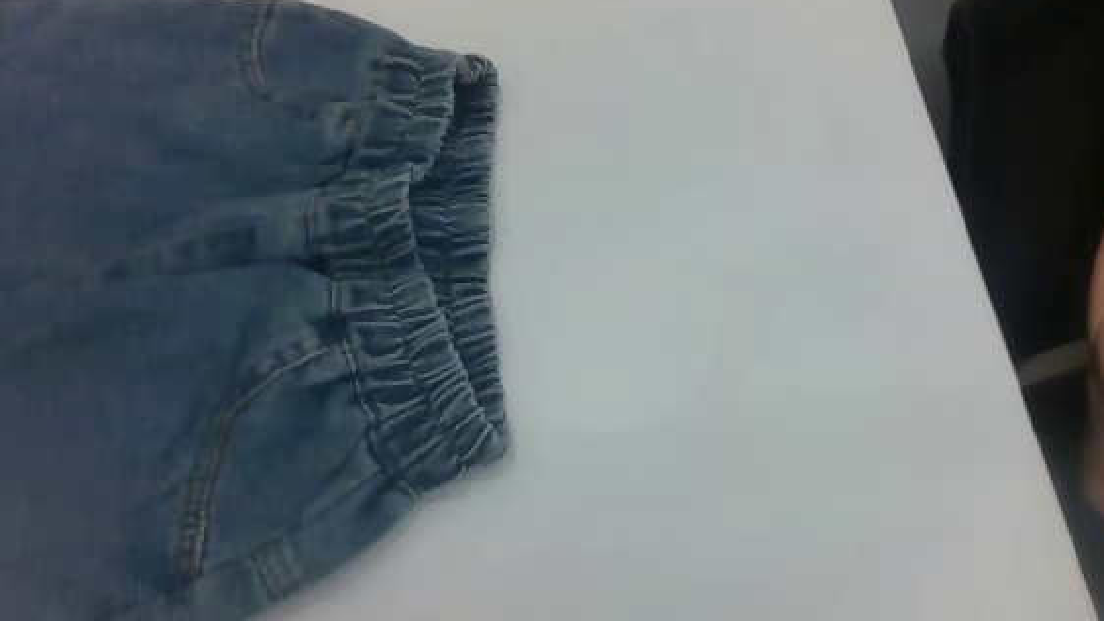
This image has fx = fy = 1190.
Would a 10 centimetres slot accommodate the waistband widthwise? Yes.
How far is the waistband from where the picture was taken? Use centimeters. ~53.0 centimetres.
